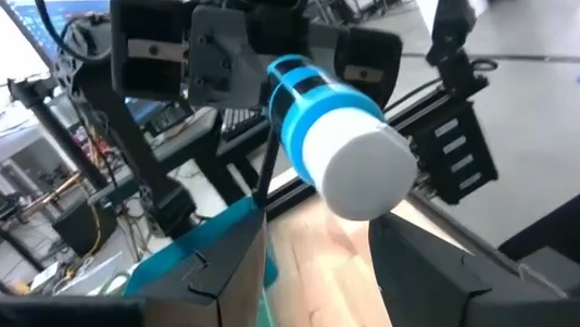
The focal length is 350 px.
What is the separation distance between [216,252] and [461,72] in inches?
26.82

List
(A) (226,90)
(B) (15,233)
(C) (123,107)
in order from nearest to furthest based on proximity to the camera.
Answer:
(A) (226,90)
(C) (123,107)
(B) (15,233)

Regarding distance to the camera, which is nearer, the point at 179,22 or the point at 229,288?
the point at 229,288

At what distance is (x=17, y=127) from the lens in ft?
13.380

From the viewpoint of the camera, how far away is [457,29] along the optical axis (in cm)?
60.4

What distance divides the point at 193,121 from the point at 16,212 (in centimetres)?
407.3

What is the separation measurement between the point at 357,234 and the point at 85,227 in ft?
14.520

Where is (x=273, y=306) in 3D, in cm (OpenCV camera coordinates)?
(-2.2, 18.6, 45.8)

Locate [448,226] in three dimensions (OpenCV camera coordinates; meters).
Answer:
(0.184, 0.073, 0.411)

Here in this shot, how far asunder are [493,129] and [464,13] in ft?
5.126

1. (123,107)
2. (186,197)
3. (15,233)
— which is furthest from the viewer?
(15,233)

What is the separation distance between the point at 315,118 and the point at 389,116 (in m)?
0.655

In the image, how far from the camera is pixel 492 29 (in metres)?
3.230

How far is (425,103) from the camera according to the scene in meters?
0.682

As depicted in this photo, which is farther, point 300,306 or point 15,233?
point 15,233

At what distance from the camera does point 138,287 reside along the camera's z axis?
0.612 metres

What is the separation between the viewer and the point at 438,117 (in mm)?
650

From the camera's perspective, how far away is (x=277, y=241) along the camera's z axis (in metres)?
0.593

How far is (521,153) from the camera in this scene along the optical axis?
1.646 meters

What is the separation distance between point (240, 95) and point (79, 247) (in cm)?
467.9

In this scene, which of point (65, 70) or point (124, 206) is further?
point (124, 206)

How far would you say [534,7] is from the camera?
124.08 inches

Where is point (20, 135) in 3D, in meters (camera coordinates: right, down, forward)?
(-3.232, -0.338, 4.142)
